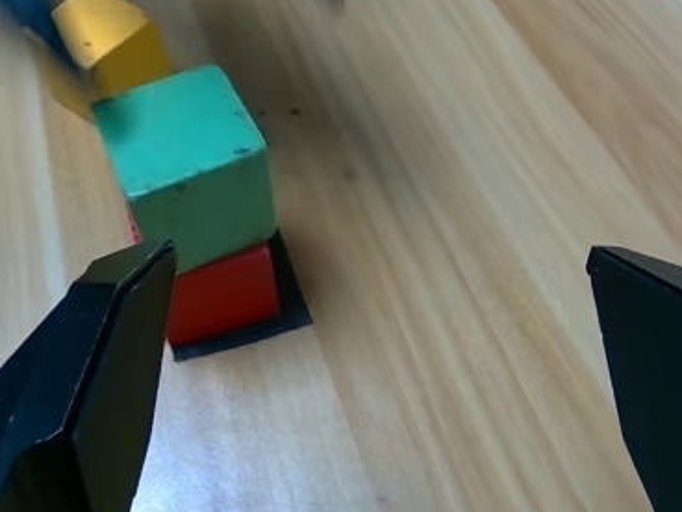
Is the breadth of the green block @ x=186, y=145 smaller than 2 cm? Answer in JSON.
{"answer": false}
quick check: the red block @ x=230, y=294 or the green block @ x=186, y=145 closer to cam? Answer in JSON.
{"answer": "green block"}
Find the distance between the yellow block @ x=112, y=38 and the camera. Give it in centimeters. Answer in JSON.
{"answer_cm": 29.5}
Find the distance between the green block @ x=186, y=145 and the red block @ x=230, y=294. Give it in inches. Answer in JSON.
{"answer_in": 2.2}
